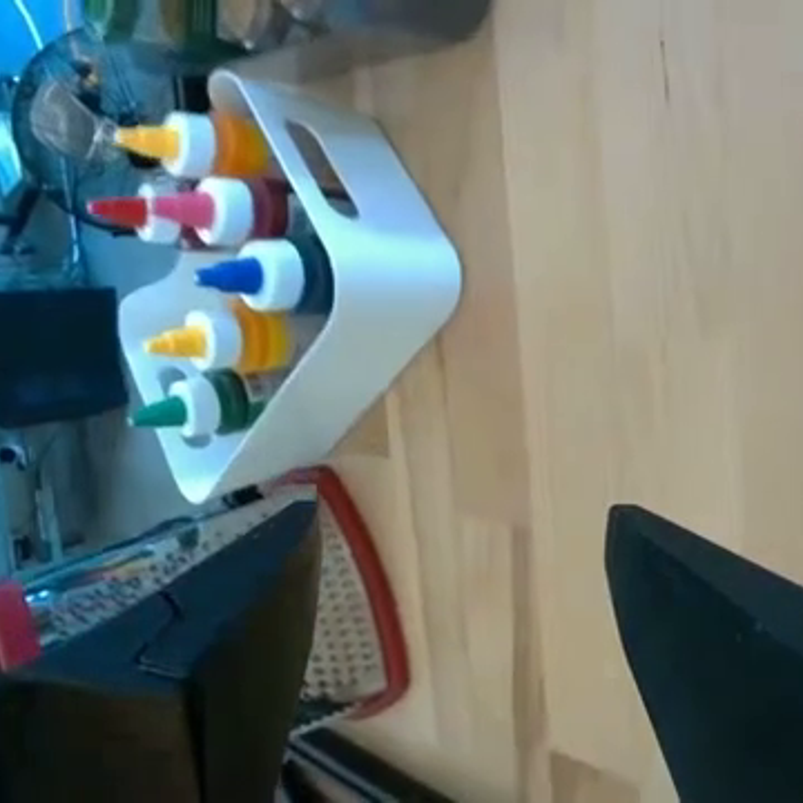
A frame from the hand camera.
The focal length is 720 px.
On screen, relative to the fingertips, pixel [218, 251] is higher.
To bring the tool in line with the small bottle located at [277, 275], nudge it left.
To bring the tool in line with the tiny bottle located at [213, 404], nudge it left.
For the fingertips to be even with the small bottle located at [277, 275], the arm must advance 182 mm.
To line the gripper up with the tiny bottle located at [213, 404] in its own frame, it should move 98 mm left and 61 mm down.
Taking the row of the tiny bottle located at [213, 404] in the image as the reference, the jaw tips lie below it.
